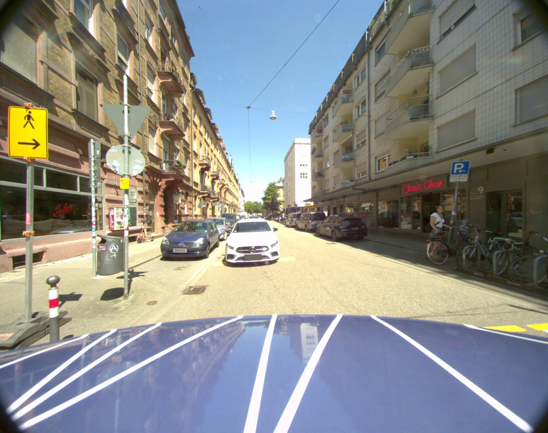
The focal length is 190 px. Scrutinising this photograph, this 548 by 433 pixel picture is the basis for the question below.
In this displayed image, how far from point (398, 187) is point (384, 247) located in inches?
223

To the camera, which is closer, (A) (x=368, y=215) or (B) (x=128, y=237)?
(B) (x=128, y=237)

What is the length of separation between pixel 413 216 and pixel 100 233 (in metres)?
17.0

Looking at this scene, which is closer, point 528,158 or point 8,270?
point 8,270

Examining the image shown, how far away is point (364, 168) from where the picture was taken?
16.9 m

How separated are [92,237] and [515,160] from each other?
16406 mm

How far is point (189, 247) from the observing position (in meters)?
6.46

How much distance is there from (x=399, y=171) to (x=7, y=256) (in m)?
16.2

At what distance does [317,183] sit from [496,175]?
22.2 meters

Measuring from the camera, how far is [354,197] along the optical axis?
19386mm

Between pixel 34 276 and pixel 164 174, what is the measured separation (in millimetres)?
9267

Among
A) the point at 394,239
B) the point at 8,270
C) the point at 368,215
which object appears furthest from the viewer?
the point at 368,215

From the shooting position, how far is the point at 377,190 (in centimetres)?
1541

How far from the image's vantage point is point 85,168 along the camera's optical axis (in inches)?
177

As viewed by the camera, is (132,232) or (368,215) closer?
(132,232)

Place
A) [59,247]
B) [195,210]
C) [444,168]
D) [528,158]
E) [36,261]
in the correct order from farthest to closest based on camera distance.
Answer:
[195,210] > [444,168] > [528,158] > [59,247] > [36,261]

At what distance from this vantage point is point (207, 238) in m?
7.27

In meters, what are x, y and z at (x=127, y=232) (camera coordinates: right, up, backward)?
(-7.34, -0.70, -9.57)

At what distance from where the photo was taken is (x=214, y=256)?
8.11m

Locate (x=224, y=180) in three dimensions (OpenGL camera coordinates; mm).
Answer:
(-10132, 7630, -38860)

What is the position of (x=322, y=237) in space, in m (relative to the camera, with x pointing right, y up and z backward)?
(3.37, -1.32, -13.65)

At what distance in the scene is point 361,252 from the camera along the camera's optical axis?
8.42m

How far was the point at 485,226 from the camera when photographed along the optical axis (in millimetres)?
8304
